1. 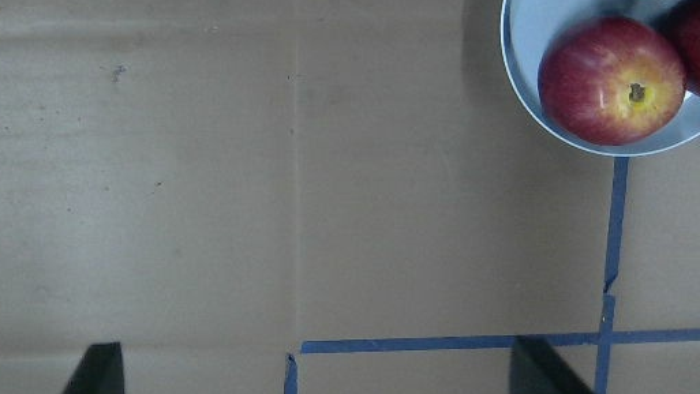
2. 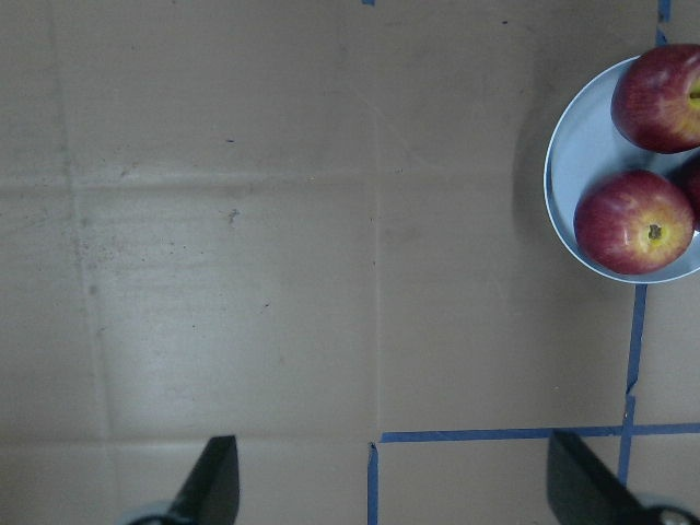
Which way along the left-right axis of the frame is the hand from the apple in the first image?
left
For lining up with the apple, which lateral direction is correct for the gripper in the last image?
right
